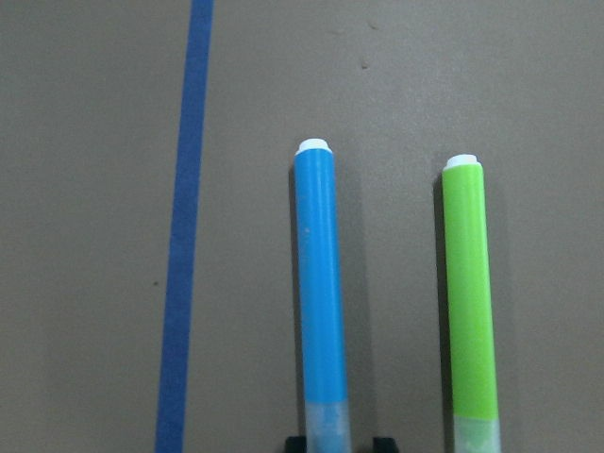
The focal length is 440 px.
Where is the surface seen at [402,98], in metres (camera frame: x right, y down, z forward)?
(0.044, -0.055, 0.191)

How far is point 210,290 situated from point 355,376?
64mm

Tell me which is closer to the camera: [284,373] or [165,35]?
[284,373]

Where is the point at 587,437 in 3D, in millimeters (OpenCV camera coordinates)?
(106, 79, 160)

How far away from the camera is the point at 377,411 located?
15.9 centimetres

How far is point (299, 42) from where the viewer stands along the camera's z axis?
7.74 inches

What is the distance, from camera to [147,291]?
0.551 ft

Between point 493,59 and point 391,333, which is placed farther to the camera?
point 493,59

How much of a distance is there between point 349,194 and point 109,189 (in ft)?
0.323

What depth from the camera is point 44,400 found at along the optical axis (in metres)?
0.158

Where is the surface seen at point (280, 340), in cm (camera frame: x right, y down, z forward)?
(-0.8, 4.4, 16.5)

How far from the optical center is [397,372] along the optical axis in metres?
0.163

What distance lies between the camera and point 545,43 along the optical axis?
20.0 centimetres

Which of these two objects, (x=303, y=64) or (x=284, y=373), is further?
(x=303, y=64)

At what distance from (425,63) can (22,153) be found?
0.177 m

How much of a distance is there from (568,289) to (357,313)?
8.5 cm

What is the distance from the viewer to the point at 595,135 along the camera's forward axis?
0.189m

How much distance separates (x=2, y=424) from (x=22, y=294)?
4.6 cm

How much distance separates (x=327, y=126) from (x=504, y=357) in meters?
0.116

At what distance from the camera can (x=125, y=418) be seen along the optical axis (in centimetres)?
15.7

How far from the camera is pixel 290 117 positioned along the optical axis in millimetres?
188
